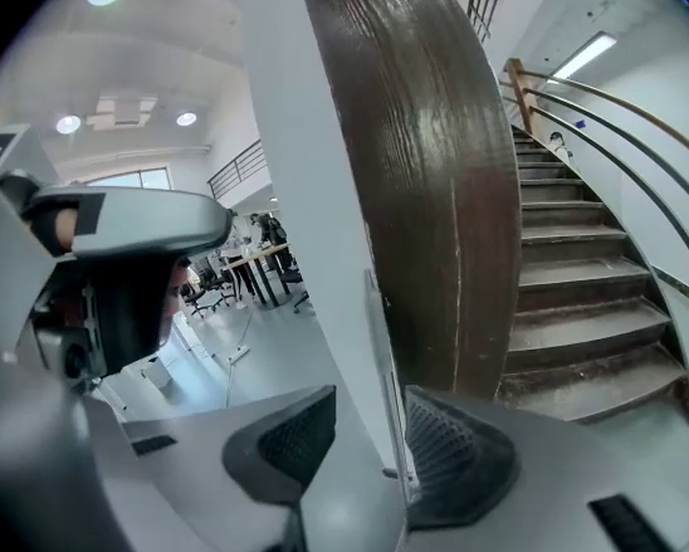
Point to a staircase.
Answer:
[589,333]

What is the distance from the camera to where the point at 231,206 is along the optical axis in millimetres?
5974

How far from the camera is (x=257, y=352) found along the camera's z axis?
5.290 feet

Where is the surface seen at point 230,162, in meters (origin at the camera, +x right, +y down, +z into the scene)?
(-3.800, -3.759, 5.426)

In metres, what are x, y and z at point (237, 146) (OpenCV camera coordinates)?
(-3.513, -4.184, 5.178)

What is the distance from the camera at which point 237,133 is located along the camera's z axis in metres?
4.99

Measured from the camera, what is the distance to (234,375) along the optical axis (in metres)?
1.36

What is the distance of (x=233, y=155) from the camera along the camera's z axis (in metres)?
5.35

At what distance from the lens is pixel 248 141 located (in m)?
4.99

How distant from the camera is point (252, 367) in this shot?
55.76 inches

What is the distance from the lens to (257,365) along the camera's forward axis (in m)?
1.44
